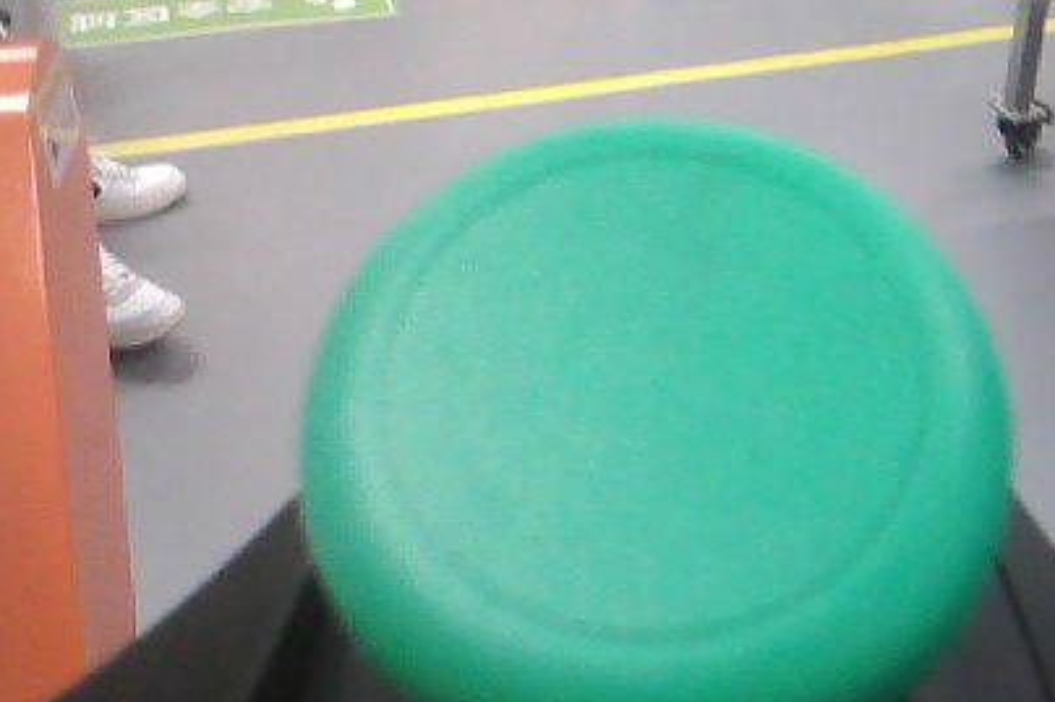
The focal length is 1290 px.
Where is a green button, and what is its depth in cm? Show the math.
Position in the image: (651, 447)
Endpoints: (325, 342), (994, 565)
Apparent size = √((994 - 325)² + (565 - 342)²) = 705 px
Real size ≈ 4.3 cm
Distance = focal length · real size / apparent size = 1290 · 4.3 / 705 = 7.9 cm
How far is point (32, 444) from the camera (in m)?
0.722
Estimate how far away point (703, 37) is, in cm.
280.7
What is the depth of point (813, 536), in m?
0.072
